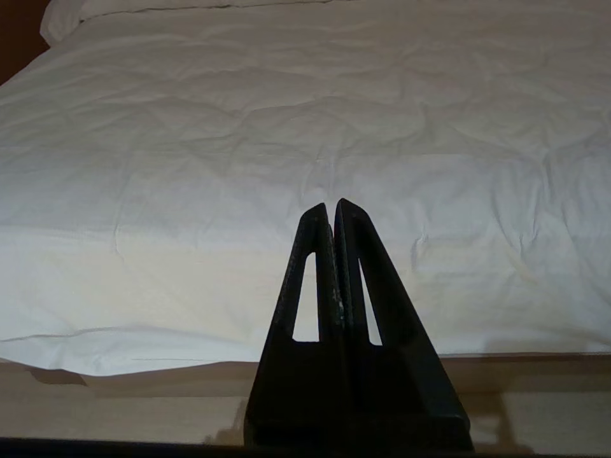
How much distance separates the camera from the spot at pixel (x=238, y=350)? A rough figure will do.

0.63 m

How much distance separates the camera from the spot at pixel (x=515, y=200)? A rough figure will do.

0.52 m

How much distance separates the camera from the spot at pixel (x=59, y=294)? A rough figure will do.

0.57 m

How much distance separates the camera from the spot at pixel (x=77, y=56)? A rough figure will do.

0.86 m

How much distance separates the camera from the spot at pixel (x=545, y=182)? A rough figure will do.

0.54 m

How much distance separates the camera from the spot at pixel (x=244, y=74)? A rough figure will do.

0.79 m

